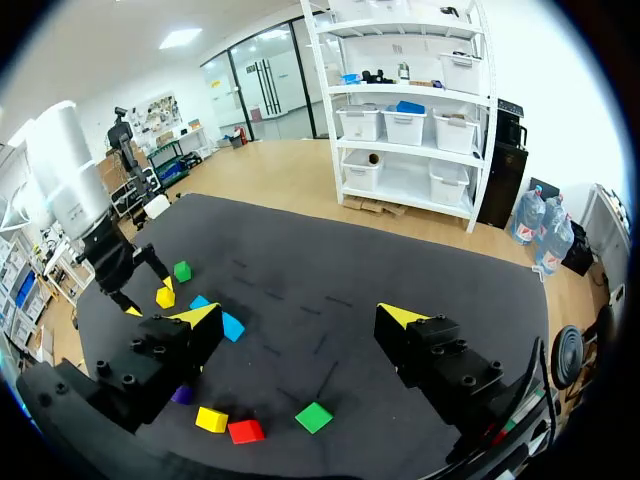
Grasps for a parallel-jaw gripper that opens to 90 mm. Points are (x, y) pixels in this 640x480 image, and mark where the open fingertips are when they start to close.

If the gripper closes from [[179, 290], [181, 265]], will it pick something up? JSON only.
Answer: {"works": false, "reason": "blocked"}

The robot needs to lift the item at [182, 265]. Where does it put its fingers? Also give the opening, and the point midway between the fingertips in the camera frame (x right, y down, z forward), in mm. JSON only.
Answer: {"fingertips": [[175, 278], [194, 270]], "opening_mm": 54, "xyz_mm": [-269, 94, 410]}

